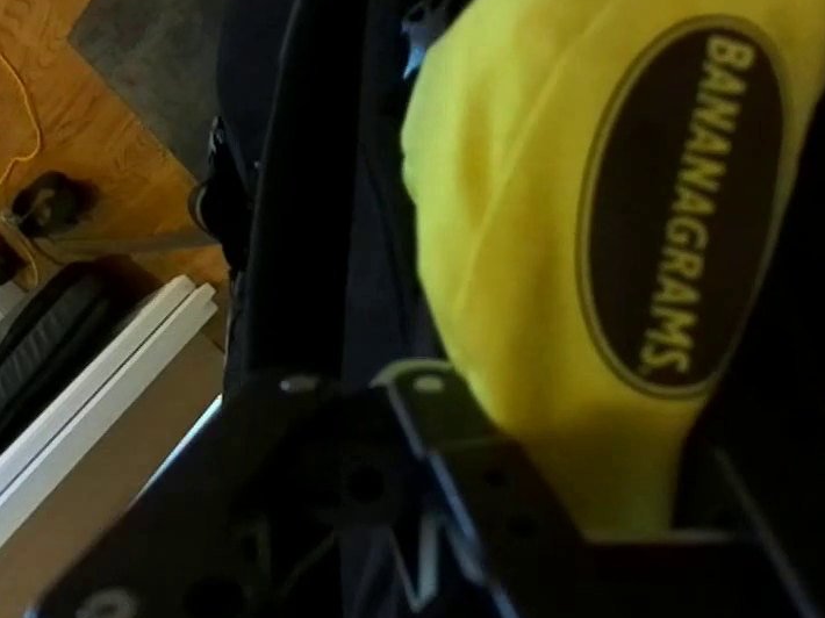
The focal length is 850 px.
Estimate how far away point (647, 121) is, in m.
0.109
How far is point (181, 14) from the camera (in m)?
0.580
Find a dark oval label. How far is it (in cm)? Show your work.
Pixel: (681, 172)
Endpoints: (648, 393), (706, 18)
Apparent size = sqrt((706 - 648)**2 + (393 - 18)**2) = 379 px
True size ~ 4.9 cm
Distance = focal length * true size / apparent size = 850 * 4.9 / 379 = 11.0 cm
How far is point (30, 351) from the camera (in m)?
2.411
